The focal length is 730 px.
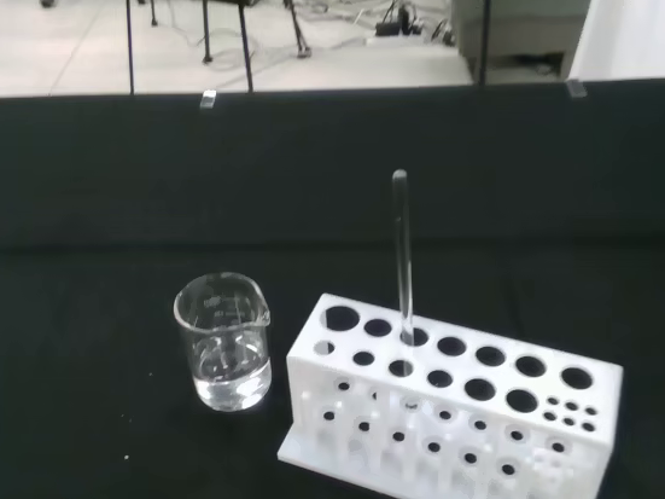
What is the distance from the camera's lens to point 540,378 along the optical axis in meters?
0.507

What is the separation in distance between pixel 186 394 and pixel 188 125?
1.456ft

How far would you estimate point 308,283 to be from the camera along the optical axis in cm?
71.9

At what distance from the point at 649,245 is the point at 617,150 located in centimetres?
17.5

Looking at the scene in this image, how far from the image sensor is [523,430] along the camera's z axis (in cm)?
48.5

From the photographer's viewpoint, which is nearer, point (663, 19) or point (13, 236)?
point (13, 236)

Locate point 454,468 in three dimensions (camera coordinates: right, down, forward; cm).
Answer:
(8.9, 16.0, 53.8)

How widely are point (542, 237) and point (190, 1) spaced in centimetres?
282.9

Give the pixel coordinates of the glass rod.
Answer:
(402, 254)

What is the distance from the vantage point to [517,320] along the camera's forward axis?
2.198 feet

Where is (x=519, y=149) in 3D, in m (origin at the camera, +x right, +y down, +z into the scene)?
(0.225, -0.121, 0.886)

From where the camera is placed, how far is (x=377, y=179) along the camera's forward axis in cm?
85.0

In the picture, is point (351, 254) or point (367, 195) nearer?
point (351, 254)

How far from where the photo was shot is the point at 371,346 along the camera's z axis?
0.536 m

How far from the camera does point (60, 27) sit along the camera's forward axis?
10.034 feet

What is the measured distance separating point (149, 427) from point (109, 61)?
2470 mm

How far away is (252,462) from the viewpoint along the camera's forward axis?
0.568m

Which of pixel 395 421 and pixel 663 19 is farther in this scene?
pixel 663 19

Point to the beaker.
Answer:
(222, 341)

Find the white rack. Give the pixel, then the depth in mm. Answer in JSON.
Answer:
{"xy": [450, 424], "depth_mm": 512}
